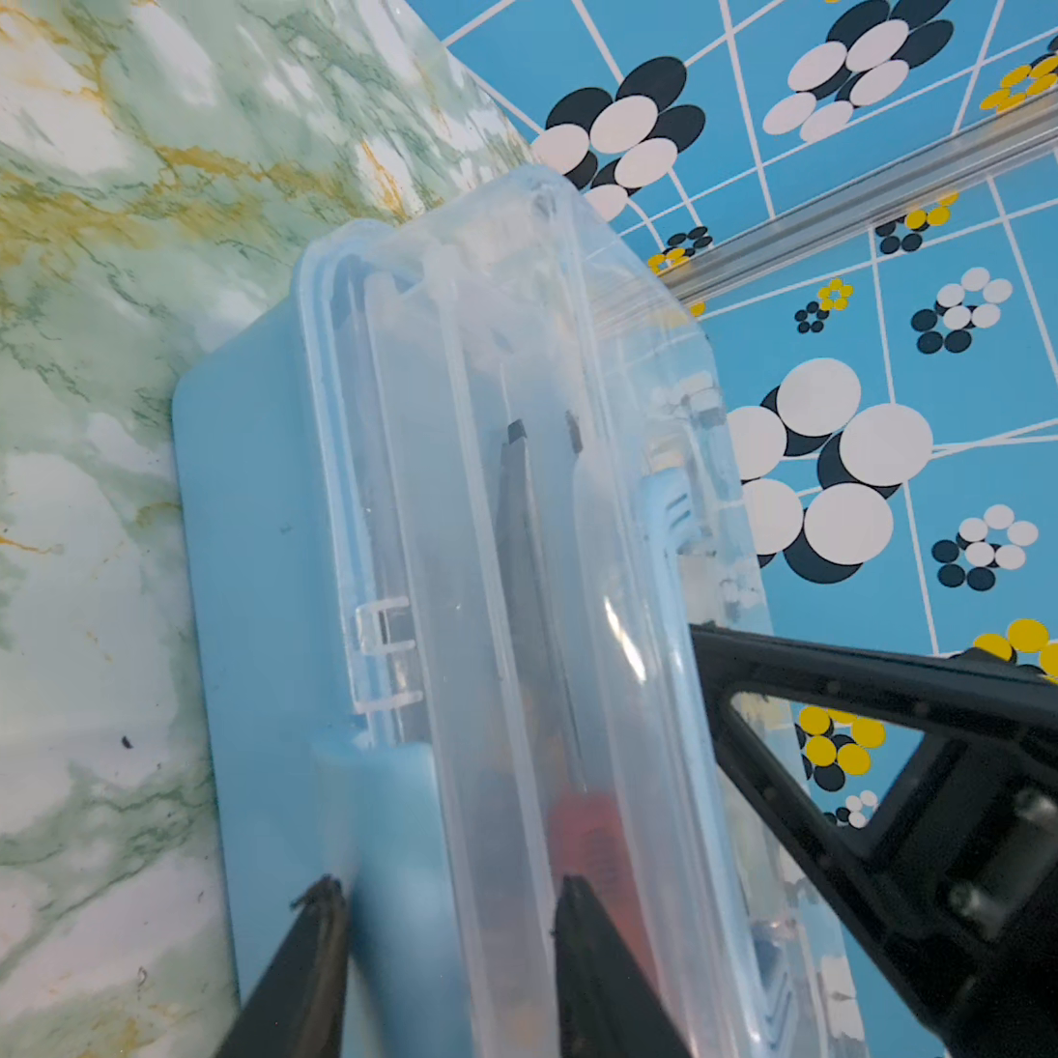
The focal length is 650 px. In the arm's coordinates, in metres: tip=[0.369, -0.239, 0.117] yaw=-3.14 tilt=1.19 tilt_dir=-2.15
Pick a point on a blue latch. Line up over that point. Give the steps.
Blue latch: at (406, 956)
Spot straight below the gripper: (442, 912)
Offset right in the image ≈ -0.005 m
Offset up in the image ≈ -0.005 m
Image right, in the arm's axes = (cos(yaw), sin(yaw)) = (cos(-3.14), sin(-3.14)) = (-1.000, -0.002)
Image up, in the arm's axes = (-sin(yaw), cos(yaw)) = (0.002, -1.000)
Move = offset right * image right + offset up * image up = -0.005 * (-1.000, -0.002) + (-0.005) * (0.002, -1.000) = (0.005, 0.005) m
Target = tip + move = (0.369, -0.239) + (0.005, 0.005) = (0.374, -0.234) m
Length of the move = sqrt(0.005^2 + 0.005^2) = 0.007 m
Lined up already (within 0.02 m)? 0.007 < 0.02, so yes
